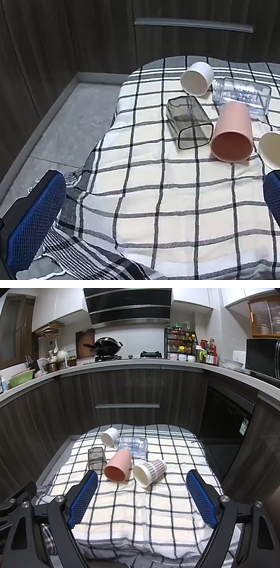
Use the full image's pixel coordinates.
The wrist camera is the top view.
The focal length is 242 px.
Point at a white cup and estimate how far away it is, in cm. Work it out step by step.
Pixel: (198, 78)
Opposite edges: (186, 92), (209, 65)
Apparent size = sqrt((209 - 186)^2 + (92 - 65)^2) = 35 px
Real size: about 8.4 cm
Distance from the camera = focal length * real size / apparent size = 242 * 8.4 / 35 = 58.1 cm
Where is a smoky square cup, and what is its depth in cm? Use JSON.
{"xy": [189, 121], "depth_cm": 49.8}
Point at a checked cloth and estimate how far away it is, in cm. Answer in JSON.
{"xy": [187, 209], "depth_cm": 34.5}
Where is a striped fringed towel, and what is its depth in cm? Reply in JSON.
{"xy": [107, 273], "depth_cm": 19.5}
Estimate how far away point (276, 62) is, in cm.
116.9
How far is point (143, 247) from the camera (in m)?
0.30
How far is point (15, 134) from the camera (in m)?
0.89
